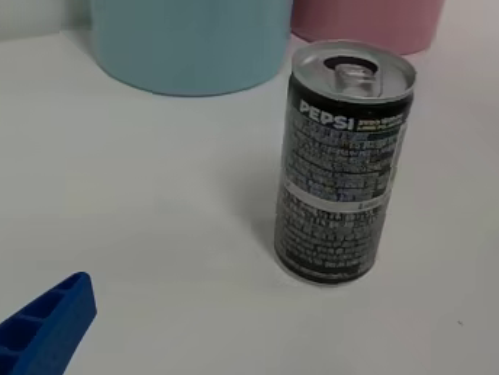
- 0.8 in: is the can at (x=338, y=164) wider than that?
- yes
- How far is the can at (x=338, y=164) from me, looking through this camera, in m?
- 0.233 m
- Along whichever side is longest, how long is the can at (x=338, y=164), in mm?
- 112 mm
